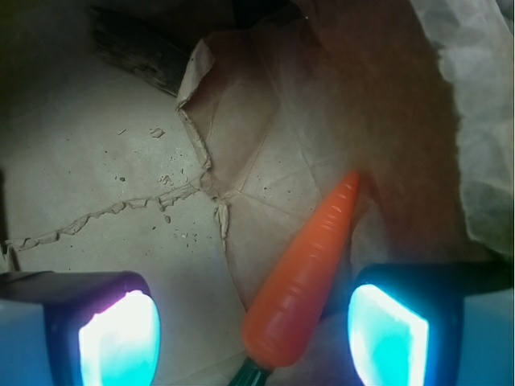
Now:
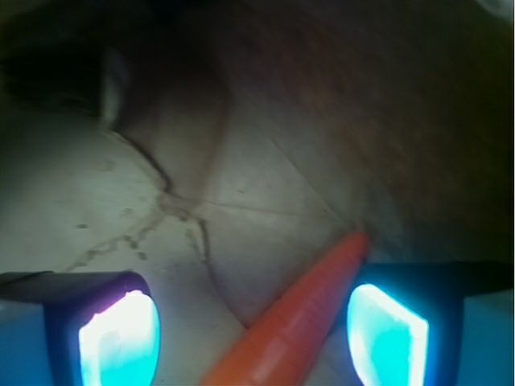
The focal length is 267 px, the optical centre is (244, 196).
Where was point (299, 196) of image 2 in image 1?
[311, 206]
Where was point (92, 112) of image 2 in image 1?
[163, 84]
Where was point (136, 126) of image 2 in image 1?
[197, 109]
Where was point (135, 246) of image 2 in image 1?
[164, 209]
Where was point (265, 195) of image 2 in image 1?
[284, 196]
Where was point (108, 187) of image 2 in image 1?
[154, 152]
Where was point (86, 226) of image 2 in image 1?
[125, 180]
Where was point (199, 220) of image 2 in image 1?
[227, 203]
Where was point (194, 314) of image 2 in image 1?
[199, 280]
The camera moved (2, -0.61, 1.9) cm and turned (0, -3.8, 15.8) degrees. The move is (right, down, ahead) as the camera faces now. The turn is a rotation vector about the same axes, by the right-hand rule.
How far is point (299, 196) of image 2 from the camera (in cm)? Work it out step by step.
Same point in image 1: (311, 206)
Lens distortion: small
With the camera's turn undone = (311, 206) rotated by (0, 3.8, -15.8) degrees = (330, 185)
Disparity in x = 330 − 299 = 31 px
Pixels from centre = 330 − 244 = 86 px
Depth = (focal length × move right − pixels from centre × move ahead) / disparity = (267 × 2 − 86 × 1.9) / 31 = (534 − 163.4) / 31 = 370.6 / 31 = 12.0 cm
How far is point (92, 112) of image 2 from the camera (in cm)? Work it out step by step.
Same point in image 1: (163, 84)
Lens distortion: small
With the camera's turn undone = (163, 84) rotated by (0, 3.8, -15.8) degrees = (155, 110)
Disparity in x = 155 − 92 = 63 px
Pixels from centre = 155 − 244 = -89 px
Depth = (focal length × move right − pixels from centre × move ahead) / disparity = (267 × 2 − (-89) × 1.9) / 63 = (534 − (-169.1)) / 63 = 703.1 / 63 = 11.2 cm
